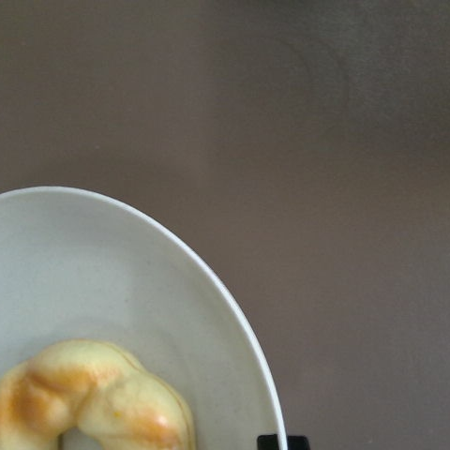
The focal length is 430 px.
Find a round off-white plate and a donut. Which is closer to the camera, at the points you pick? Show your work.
Round off-white plate: pixel (49, 264), depth ≈ 19.0 cm
Donut: pixel (86, 384), depth ≈ 16.3 cm
Compare the depths: 16.3 < 19.0
Answer: donut
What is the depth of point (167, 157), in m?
0.203
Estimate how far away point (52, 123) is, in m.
0.214
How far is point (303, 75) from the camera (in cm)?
19.3
